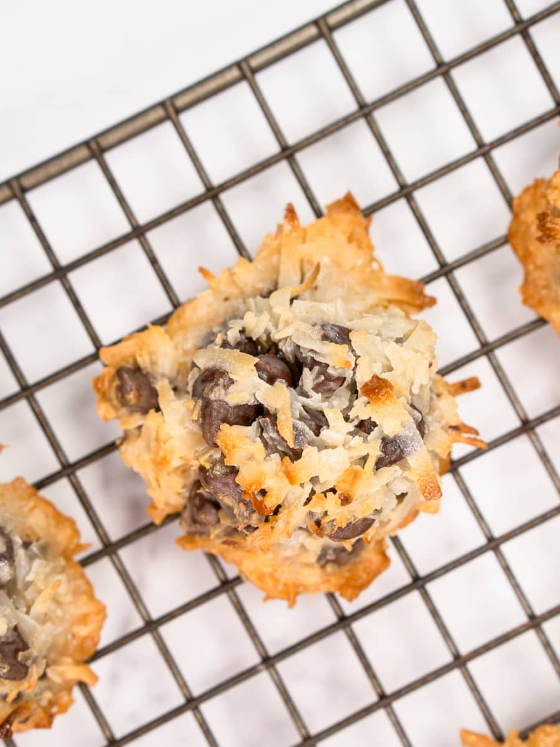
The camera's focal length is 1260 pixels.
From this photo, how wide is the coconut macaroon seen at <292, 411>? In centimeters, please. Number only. 6.1
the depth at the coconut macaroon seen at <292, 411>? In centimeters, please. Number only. 19.2
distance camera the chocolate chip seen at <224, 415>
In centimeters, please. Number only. 19.3
